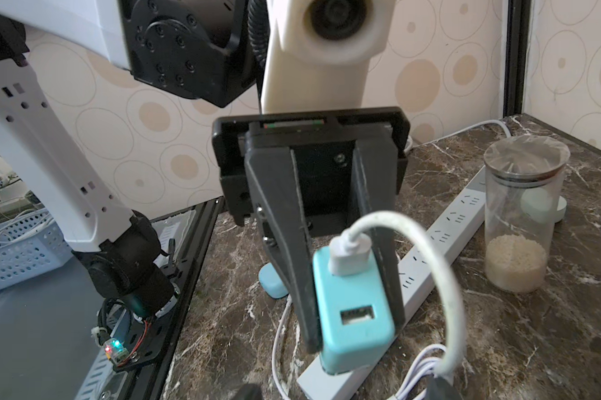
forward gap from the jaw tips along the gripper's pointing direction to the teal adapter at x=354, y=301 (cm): 2.6
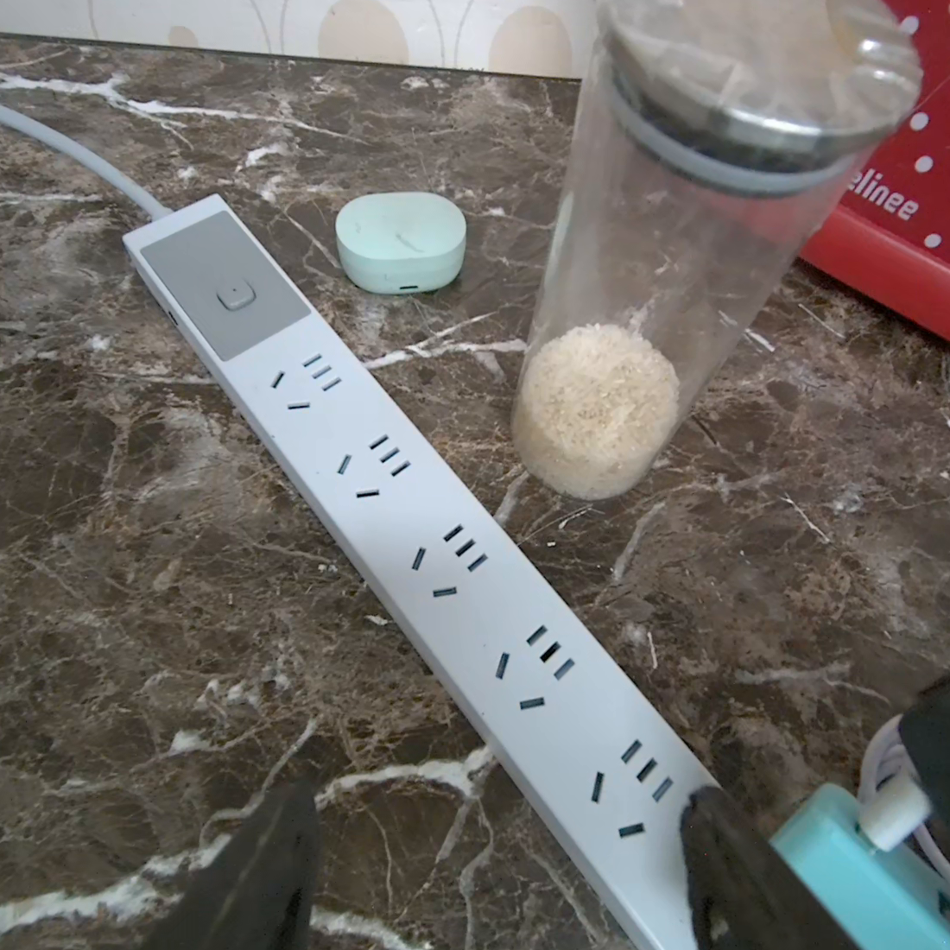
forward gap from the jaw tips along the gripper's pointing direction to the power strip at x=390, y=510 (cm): 11.0
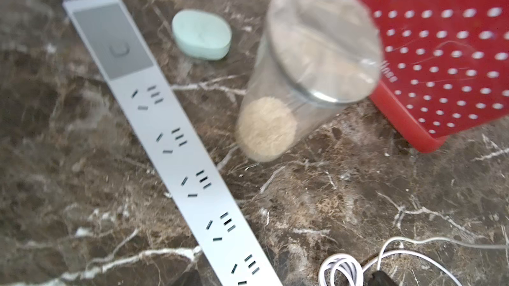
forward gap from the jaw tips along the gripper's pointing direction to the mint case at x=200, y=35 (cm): 19.6
